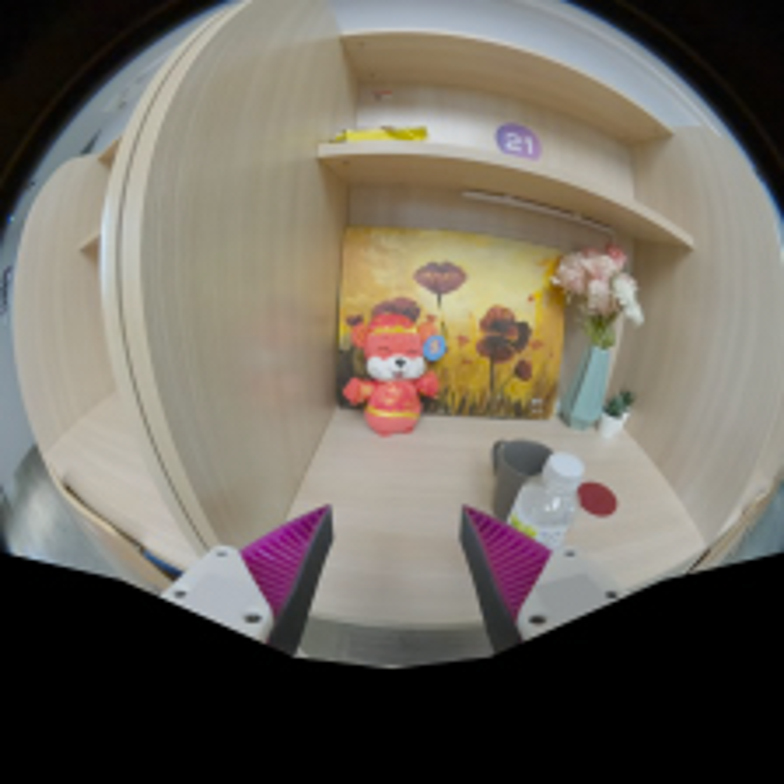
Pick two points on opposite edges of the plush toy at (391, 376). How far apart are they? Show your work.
Physical size ≈ 22.3 cm
Edge pixels: (382, 435), (402, 318)
Size in the image = √((402 − 382)² + (435 − 318)²) = 119 px
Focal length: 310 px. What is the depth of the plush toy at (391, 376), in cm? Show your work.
Distance = focal length × physical size / size in the image = 310 × 22.3 / 119 = 58.1 cm
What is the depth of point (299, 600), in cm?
8.5
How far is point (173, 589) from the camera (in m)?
0.061
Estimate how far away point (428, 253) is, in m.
0.590
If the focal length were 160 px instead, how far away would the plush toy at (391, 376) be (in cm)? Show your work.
Distance = focal length × physical size / size in the image = 160 × 22.3 / 119 = 30.0 cm
